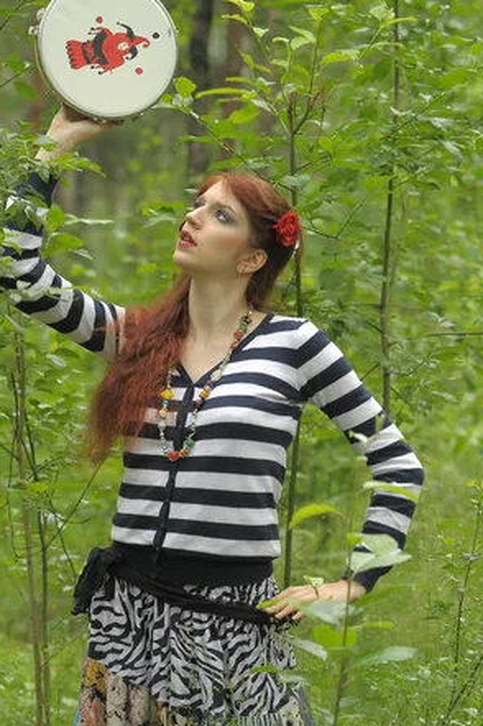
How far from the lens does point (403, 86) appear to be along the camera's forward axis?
13.7 feet

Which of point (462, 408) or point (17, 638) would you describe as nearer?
point (17, 638)

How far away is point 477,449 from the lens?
7548 millimetres

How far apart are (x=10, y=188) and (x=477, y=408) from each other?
5053mm

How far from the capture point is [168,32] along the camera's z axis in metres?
3.26

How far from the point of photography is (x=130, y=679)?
304 cm

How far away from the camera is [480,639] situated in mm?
3412

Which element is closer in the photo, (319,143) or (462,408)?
(319,143)

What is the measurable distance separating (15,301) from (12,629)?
355cm

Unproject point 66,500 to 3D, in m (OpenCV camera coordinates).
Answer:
(-0.57, 0.45, 4.31)

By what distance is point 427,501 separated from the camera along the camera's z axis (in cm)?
523

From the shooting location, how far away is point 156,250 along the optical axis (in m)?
7.45

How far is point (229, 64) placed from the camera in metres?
5.83

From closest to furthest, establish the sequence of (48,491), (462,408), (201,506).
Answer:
(201,506), (48,491), (462,408)

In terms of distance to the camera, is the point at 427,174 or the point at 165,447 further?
the point at 427,174

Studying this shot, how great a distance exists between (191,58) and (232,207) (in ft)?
13.0

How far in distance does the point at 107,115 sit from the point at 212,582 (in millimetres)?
1123

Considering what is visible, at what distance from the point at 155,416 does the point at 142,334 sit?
0.90ft

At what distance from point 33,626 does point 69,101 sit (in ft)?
4.42

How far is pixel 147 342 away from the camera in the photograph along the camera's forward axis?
321cm

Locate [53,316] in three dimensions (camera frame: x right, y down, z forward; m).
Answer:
(-0.45, -0.11, 3.21)

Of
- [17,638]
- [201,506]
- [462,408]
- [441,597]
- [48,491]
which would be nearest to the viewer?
[201,506]

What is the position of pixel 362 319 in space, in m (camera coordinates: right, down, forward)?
(0.34, -0.12, 3.76)
